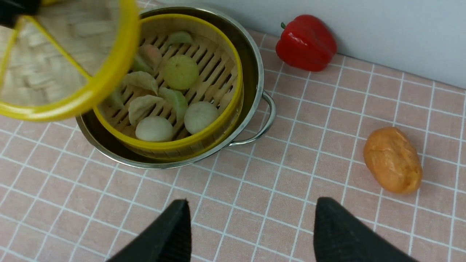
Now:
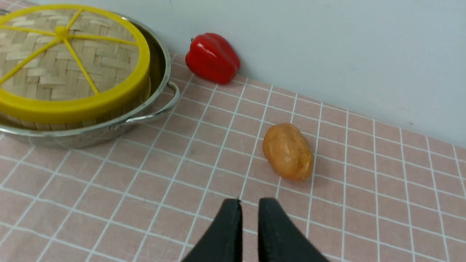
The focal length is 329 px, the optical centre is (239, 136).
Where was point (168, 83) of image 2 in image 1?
[262, 95]
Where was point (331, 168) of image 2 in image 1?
[441, 171]
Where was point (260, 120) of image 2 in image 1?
[359, 114]
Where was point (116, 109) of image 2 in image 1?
[217, 132]
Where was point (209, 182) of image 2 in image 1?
[308, 192]
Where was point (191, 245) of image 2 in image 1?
[296, 258]
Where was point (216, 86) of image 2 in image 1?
[309, 74]
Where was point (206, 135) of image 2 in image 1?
[302, 137]
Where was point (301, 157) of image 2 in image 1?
[408, 175]
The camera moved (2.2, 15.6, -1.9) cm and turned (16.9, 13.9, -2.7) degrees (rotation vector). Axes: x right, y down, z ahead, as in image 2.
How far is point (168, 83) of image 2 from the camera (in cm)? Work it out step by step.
In image 1: (262, 95)
Lens distortion: small
With the camera's turn undone = (262, 95) rotated by (-16.9, -13.9, 2.7) degrees = (180, 193)
Shift in y = 193 − 83 = 110 px
Pixels from centre = 193 − 136 = 57 px
Depth = (focal length × move down − pixels from centre × move ahead) ÷ shift = (329 × 15.6 − 57 × (-1.9)) ÷ 110 = (5132.4 − (-108.3)) ÷ 110 = 5240.7 ÷ 110 = 47.6 cm
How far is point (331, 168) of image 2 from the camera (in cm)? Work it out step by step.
In image 1: (441, 171)
Lens distortion: small
With the camera's turn undone = (441, 171) rotated by (-16.9, -13.9, 2.7) degrees = (350, 273)
Shift in y = 273 − 168 = 105 px
Pixels from centre = 273 − 136 = 137 px
Depth = (focal length × move down − pixels from centre × move ahead) ÷ shift = (329 × 15.6 − 137 × (-1.9)) ÷ 105 = (5132.4 − (-260.3)) ÷ 105 = 5392.7 ÷ 105 = 51.4 cm
